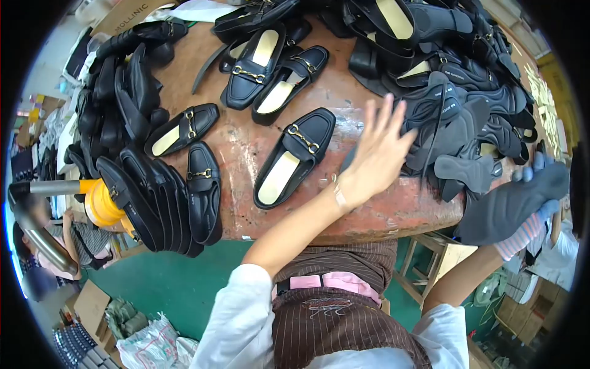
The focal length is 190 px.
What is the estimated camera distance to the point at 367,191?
25.0cm

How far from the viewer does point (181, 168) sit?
0.43 metres

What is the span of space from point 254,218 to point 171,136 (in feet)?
1.08

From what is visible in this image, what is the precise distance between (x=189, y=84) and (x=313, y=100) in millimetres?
362

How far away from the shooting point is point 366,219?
39.6 centimetres

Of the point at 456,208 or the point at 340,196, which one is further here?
the point at 456,208

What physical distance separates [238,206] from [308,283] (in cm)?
23.9

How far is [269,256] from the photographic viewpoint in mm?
286

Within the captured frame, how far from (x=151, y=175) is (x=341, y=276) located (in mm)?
463

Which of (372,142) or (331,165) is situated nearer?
(372,142)

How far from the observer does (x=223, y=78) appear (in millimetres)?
411

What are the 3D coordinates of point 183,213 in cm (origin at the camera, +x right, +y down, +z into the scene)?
(-26.0, 5.3, 38.3)

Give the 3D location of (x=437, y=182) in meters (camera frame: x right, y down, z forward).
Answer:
(0.342, -0.018, 0.363)

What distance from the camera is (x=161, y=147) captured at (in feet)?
1.39

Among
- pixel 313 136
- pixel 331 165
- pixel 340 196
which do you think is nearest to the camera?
pixel 340 196

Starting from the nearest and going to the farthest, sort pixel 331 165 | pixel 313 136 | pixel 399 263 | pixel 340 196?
pixel 340 196
pixel 313 136
pixel 331 165
pixel 399 263

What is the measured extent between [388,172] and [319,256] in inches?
11.09

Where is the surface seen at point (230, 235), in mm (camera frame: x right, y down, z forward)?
(-157, 109, 428)

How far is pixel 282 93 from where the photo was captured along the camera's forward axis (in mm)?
380

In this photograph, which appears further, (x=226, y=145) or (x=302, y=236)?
(x=226, y=145)

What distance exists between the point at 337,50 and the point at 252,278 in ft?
1.73

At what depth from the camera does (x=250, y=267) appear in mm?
272

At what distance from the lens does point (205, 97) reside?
42.2cm
